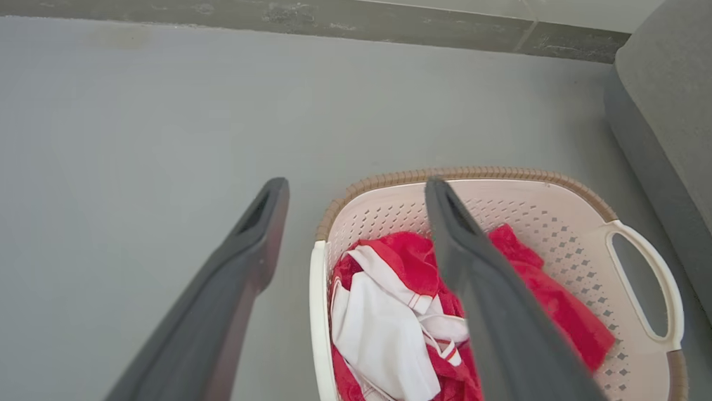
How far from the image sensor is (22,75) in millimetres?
434

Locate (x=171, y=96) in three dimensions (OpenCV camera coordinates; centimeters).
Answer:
(-26.0, -14.7, 46.3)

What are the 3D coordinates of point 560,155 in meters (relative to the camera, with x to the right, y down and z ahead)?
(0.320, -0.070, 0.540)

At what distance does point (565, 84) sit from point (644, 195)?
235mm

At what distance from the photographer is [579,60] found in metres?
0.66

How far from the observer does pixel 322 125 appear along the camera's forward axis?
0.49 meters

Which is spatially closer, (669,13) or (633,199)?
(669,13)

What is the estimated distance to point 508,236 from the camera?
39.6 cm

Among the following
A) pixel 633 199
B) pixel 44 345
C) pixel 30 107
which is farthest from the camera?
pixel 633 199

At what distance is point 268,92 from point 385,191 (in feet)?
0.95

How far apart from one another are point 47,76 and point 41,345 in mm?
361

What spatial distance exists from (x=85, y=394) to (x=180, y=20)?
509mm

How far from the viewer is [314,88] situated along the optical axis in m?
0.51

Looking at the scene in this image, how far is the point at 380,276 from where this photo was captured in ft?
1.13

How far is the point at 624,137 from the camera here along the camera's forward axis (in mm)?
506

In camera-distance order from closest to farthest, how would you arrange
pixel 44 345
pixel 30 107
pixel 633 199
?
pixel 44 345 → pixel 30 107 → pixel 633 199

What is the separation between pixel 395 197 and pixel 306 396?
0.690 ft

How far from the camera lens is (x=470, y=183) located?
0.33 m

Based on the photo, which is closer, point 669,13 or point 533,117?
point 669,13

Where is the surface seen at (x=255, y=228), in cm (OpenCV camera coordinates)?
(-2.6, 0.7, 8.8)

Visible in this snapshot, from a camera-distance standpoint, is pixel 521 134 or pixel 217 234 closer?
pixel 217 234

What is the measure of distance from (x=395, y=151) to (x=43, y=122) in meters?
0.47

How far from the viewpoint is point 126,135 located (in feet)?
1.40
